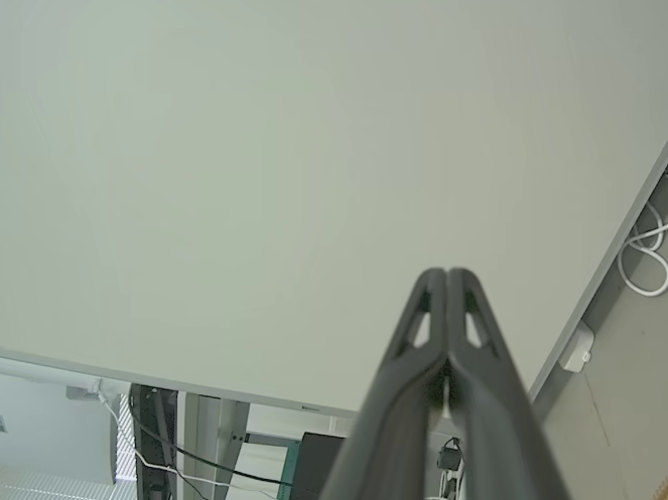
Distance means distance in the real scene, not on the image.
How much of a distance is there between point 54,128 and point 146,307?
1.021ft

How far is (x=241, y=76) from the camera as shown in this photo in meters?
0.695

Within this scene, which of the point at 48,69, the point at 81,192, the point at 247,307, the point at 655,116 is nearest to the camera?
the point at 655,116

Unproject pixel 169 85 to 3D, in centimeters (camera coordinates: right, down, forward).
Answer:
(-21.1, -21.8, 71.3)

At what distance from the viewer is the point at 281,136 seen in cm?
72.9

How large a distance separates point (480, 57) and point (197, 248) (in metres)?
0.519

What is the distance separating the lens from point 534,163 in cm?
69.4

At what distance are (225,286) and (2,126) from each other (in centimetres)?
36.7

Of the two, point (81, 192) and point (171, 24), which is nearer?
point (171, 24)

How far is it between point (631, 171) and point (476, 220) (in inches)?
9.95

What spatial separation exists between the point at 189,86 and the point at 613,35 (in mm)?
567

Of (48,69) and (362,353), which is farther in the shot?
(362,353)

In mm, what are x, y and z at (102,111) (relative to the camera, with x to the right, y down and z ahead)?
(-305, -187, 744)

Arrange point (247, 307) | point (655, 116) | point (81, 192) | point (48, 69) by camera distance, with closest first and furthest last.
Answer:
point (655, 116), point (48, 69), point (81, 192), point (247, 307)

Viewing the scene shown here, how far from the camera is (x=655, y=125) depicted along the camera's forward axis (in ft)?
2.089

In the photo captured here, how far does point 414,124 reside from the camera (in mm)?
691

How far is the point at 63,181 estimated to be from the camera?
31.80 inches

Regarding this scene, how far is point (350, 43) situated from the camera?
0.651 m

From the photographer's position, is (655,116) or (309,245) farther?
(309,245)

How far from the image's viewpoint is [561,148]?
67.6 centimetres

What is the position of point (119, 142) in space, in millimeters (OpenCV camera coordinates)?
(-291, -150, 765)

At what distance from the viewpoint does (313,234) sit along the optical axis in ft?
2.639

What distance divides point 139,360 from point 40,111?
0.454 m
